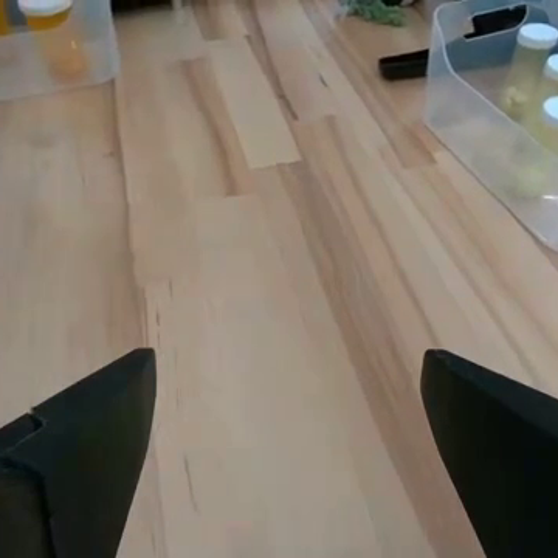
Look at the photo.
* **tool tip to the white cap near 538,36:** 0.369m.
